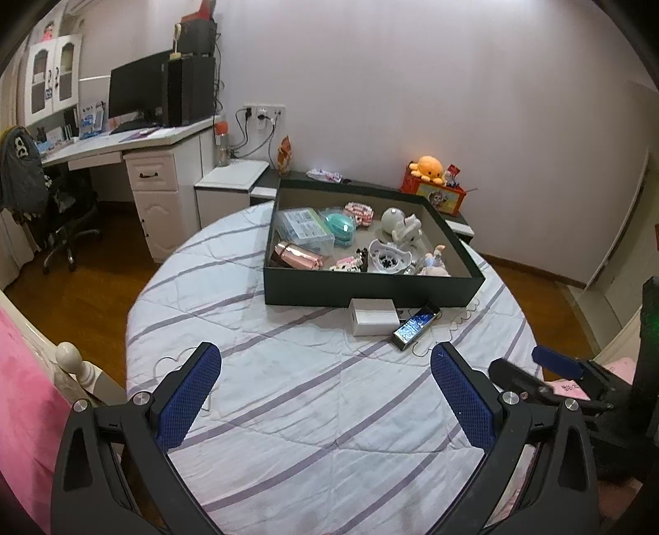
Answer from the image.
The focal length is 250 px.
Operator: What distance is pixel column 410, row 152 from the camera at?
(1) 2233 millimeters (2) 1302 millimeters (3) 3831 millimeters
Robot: (2)
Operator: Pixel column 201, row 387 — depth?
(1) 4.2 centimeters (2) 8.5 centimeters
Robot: (2)
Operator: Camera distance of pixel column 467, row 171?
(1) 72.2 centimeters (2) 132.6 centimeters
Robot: (2)
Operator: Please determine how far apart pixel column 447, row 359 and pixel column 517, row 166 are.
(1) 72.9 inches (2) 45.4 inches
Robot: (1)
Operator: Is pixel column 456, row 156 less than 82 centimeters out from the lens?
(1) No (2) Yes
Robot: (1)
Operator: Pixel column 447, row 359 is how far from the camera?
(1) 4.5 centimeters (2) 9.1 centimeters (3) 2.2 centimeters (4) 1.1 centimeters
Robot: (2)
